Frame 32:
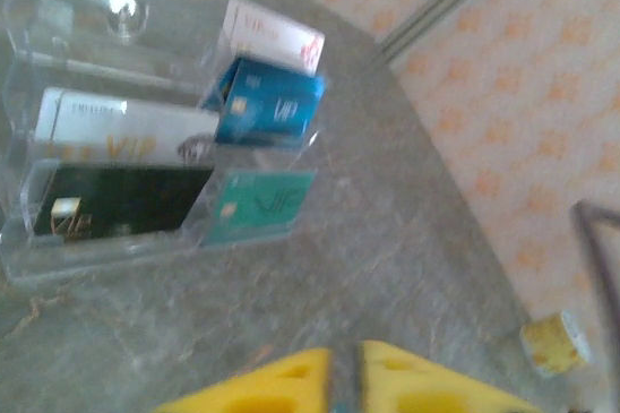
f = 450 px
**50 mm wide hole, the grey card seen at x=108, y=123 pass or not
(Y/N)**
Y

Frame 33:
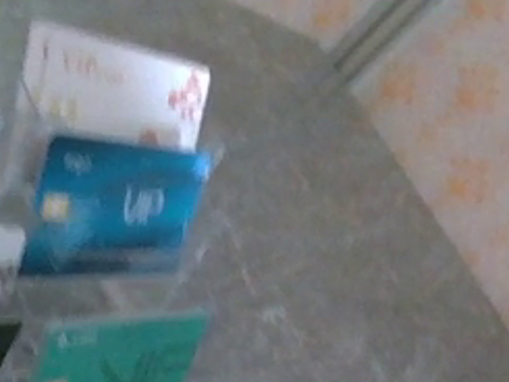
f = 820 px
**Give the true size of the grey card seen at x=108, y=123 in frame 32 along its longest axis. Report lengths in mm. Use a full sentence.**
The estimated length of the grey card seen at x=108, y=123 in frame 32 is 91 mm.

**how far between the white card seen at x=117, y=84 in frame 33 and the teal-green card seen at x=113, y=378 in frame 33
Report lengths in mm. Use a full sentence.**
The Euclidean distance from the white card seen at x=117, y=84 in frame 33 to the teal-green card seen at x=113, y=378 in frame 33 measures 112 mm.

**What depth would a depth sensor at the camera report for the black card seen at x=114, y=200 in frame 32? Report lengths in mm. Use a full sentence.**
The distance between the lens and the black card seen at x=114, y=200 in frame 32 is 220 mm.

